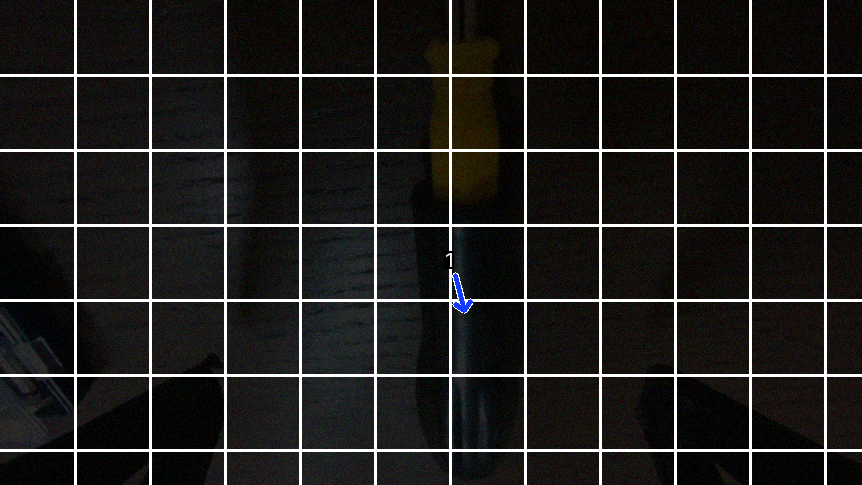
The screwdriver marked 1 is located 28mm from the end effector's fingertips.
